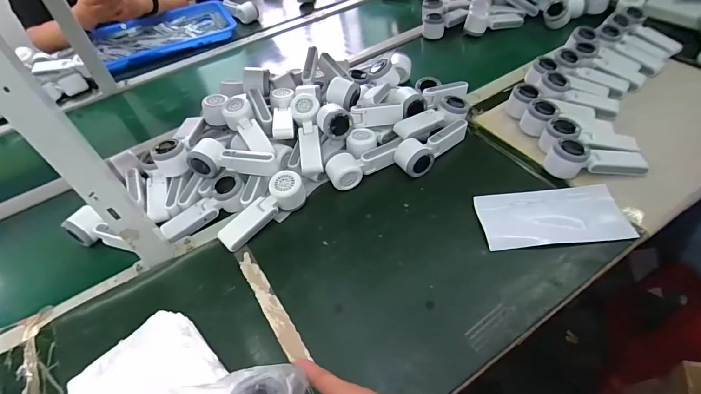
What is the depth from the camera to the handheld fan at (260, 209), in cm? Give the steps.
Edges: (218, 237), (302, 180)
Physical size parallel to the image plane ≈ 17.7 cm
Size in pixels = √((302 - 218)² + (237 - 180)²) = 102 px
Focal length ≈ 370 px
Distance from the camera = focal length · physical size / size in pixels = 370 · 17.7 / 102 = 64.2 cm
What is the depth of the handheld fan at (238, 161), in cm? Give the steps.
Edges: (186, 159), (276, 159)
Physical size parallel to the image plane ≈ 16.4 cm
Size in pixels = 276 - 186 = 90 px
Distance from the camera = focal length · physical size / size in pixels = 370 · 16.4 / 90 = 67.4 cm
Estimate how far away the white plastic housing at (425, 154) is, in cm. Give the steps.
Edges: (405, 172), (464, 119)
Physical size parallel to the image plane ≈ 15.3 cm
Size in pixels = √((464 - 405)² + (172 - 119)²) = 79 px
Distance from the camera = focal length · physical size / size in pixels = 370 · 15.3 / 79 = 71.7 cm
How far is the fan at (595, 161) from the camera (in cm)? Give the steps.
Edges: (543, 161), (646, 161)
Physical size parallel to the image plane ≈ 18.4 cm
Size in pixels = 646 - 543 = 103 px
Distance from the camera = focal length · physical size / size in pixels = 370 · 18.4 / 103 = 66.1 cm
